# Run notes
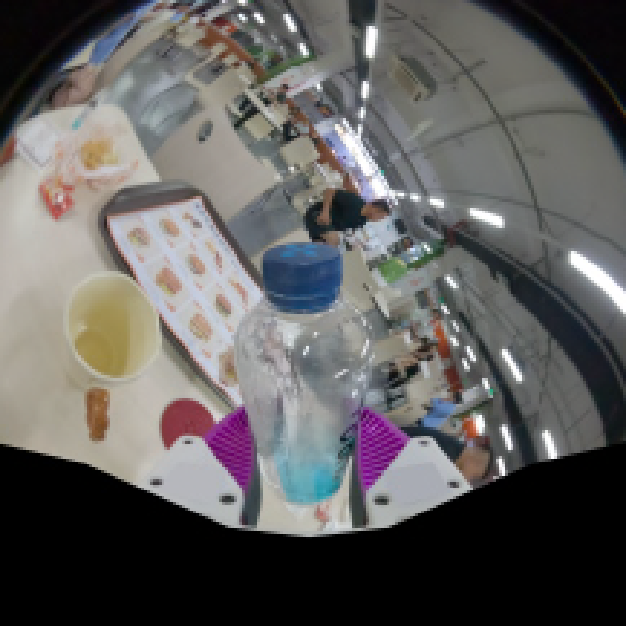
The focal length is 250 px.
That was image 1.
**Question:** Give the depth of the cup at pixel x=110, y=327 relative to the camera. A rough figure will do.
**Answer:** About 0.19 metres.

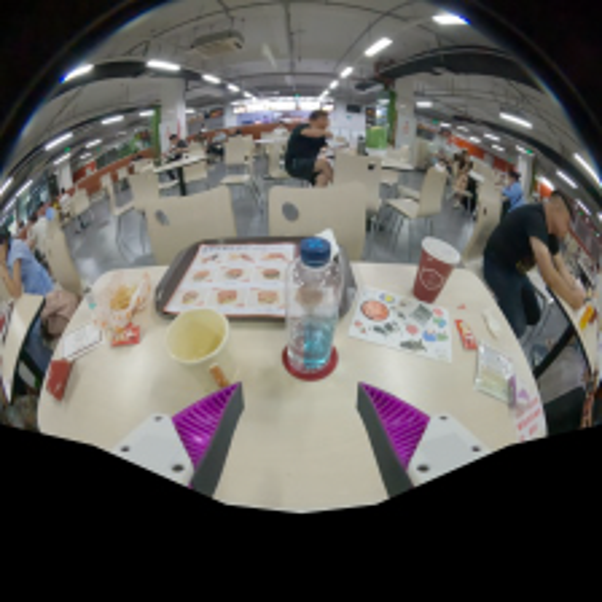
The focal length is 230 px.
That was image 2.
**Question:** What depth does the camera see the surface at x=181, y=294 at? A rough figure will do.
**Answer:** About 0.48 metres.

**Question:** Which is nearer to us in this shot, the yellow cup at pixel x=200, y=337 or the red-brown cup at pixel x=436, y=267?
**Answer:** The yellow cup.

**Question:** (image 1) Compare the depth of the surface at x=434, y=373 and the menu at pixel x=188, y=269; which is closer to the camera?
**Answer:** The menu at pixel x=188, y=269.

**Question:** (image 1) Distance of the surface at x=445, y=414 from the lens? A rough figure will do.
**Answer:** About 3.62 metres.

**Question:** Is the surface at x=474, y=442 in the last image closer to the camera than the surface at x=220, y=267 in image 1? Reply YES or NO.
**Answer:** YES.

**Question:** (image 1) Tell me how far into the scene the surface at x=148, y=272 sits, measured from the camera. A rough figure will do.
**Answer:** About 0.30 metres.

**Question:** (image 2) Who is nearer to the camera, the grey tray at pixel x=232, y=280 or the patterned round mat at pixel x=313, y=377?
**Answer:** The patterned round mat.

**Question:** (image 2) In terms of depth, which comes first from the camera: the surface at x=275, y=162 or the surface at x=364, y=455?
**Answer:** The surface at x=364, y=455.

